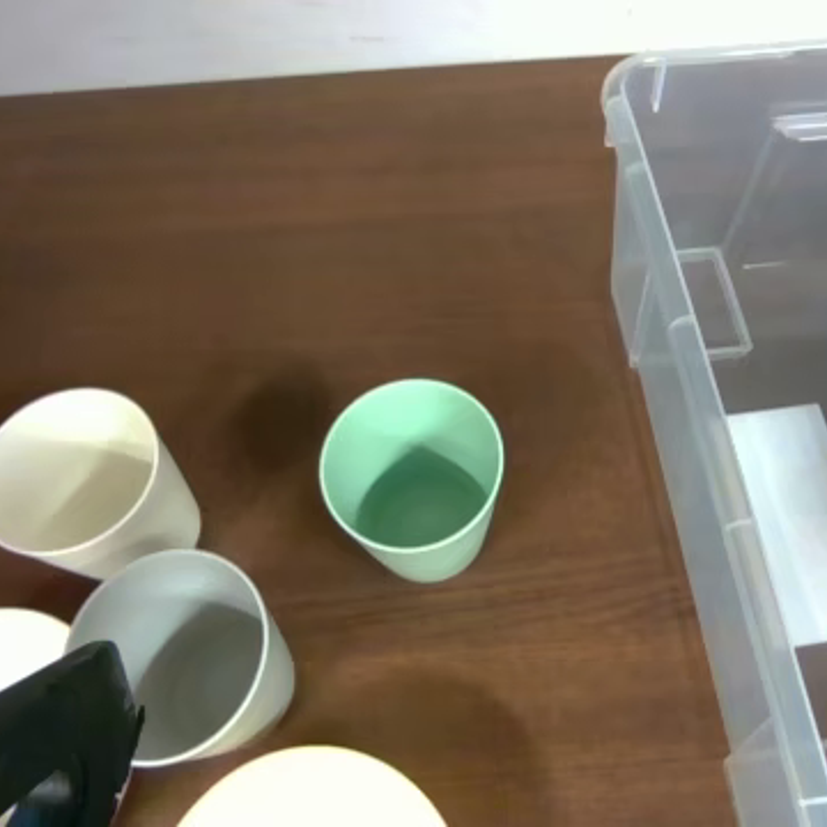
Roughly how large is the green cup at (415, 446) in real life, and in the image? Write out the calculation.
True size ≈ 8.2 cm
Edge pixels: (384, 563), (434, 381)
Size in the image = √((434 - 384)² + (563 - 381)²) = 189 px
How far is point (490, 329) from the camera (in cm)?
44.8
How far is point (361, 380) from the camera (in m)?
0.431
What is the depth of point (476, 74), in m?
0.561
